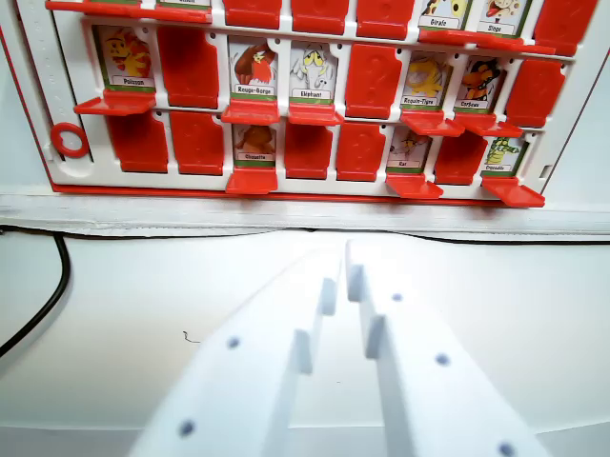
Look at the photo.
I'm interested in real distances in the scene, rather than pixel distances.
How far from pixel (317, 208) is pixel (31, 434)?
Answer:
Close to 212 millimetres.
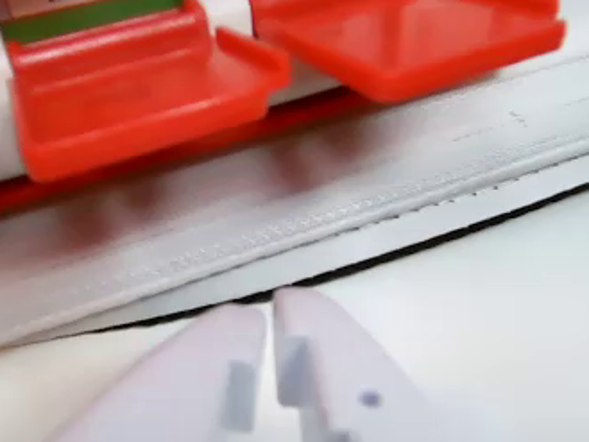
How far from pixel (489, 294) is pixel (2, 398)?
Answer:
Close to 88 millimetres.
